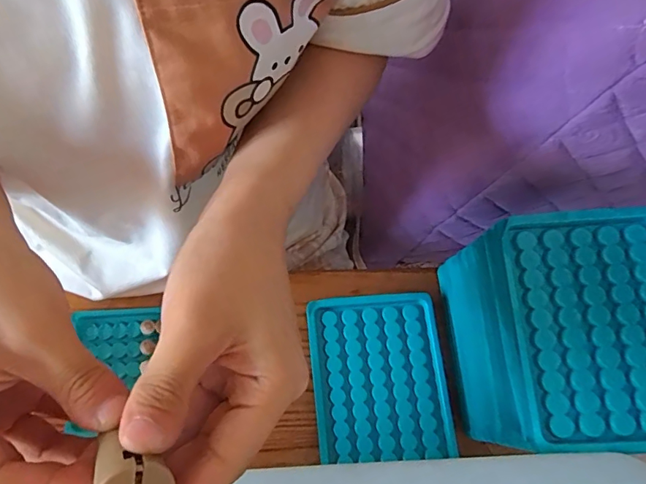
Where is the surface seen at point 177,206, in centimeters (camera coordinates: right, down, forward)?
(-8.5, -2.1, 26.4)

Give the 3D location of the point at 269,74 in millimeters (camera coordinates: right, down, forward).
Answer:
(-26, -79, 219)

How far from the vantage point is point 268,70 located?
0.714 ft

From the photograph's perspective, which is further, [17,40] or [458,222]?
[458,222]

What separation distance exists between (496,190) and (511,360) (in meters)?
0.123

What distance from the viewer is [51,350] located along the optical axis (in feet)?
0.512

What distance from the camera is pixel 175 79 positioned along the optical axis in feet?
0.645

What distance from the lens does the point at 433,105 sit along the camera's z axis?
370mm

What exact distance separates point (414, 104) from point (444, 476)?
0.914ft

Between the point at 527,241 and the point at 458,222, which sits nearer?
the point at 527,241

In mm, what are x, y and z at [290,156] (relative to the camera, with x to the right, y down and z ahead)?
(-16, -40, 217)

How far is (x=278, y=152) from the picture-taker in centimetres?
21.4

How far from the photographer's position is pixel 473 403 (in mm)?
338

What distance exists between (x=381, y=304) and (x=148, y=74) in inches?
9.59

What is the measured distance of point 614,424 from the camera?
0.869 feet

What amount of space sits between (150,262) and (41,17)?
0.186 meters

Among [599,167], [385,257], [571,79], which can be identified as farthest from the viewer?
[385,257]

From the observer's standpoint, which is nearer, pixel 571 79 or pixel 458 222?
pixel 571 79

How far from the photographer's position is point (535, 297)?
28.3cm

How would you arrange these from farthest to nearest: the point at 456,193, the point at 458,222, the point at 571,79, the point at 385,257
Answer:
the point at 385,257 → the point at 458,222 → the point at 456,193 → the point at 571,79

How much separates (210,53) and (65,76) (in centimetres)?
6.7

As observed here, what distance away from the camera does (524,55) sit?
0.901 ft

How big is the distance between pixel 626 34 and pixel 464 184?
142 mm
